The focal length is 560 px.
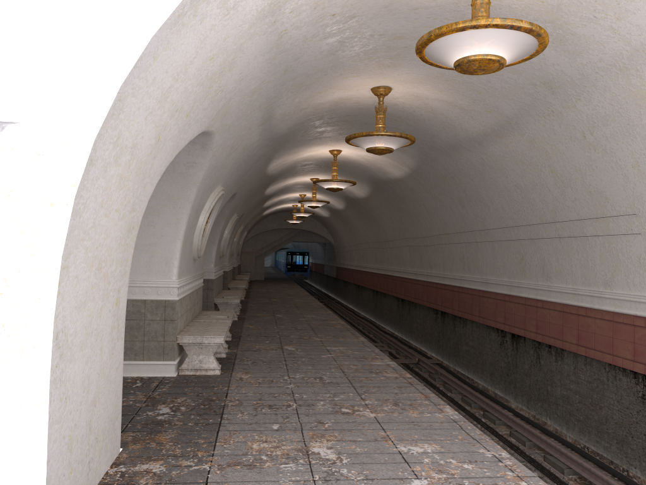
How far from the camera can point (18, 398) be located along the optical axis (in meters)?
4.40

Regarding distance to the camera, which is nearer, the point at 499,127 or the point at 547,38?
the point at 547,38

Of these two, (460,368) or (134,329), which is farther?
(460,368)

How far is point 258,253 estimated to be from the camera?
33.3 m

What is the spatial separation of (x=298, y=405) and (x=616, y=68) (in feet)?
15.2

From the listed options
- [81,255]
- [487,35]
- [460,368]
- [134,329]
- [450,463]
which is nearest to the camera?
[81,255]

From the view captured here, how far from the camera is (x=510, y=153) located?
843 centimetres

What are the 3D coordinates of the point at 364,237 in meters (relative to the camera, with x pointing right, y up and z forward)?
(1.72, 0.19, 22.90)

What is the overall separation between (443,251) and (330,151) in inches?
146

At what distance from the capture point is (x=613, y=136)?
6242 mm

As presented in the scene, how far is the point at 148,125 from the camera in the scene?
3.73 m

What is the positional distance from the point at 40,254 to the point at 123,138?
5.52 feet

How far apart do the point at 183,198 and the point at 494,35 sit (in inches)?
169

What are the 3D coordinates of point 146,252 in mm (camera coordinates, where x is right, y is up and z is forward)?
(-2253, -133, 7148)

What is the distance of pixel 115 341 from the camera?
4184 mm

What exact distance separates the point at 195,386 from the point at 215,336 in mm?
797

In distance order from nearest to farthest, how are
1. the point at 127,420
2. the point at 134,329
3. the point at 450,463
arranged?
1. the point at 450,463
2. the point at 127,420
3. the point at 134,329

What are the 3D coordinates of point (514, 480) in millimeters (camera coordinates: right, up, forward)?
(1388, -1726, 4055)

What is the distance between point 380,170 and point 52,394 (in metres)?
11.7

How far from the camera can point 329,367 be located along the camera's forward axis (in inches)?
315

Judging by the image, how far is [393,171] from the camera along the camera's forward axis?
13.3 m

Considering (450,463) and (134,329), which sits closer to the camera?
(450,463)

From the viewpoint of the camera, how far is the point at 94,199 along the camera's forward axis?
3.23m
